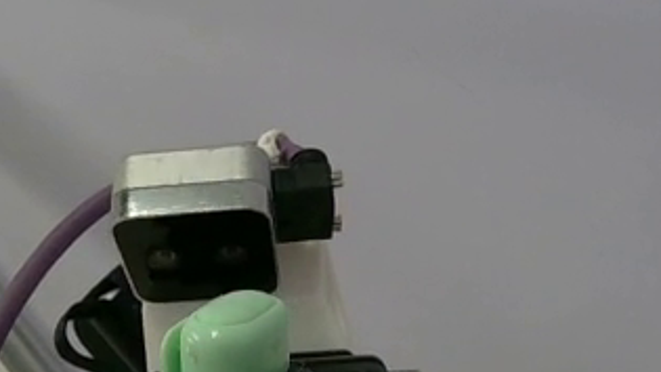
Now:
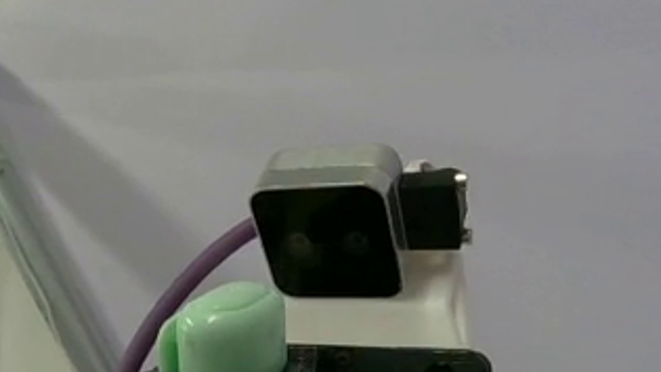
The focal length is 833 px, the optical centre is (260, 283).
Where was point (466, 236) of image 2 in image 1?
moved
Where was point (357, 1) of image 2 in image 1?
out of view
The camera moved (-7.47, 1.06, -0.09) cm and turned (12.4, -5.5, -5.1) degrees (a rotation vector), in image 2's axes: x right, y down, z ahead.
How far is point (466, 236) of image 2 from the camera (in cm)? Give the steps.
Match in image 1: it moved, so can't triangulate
Depth by eye ~ 24.2 cm
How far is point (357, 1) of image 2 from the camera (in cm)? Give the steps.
Match in image 1: out of view, so can't triangulate
Depth by eye ~ 59.6 cm
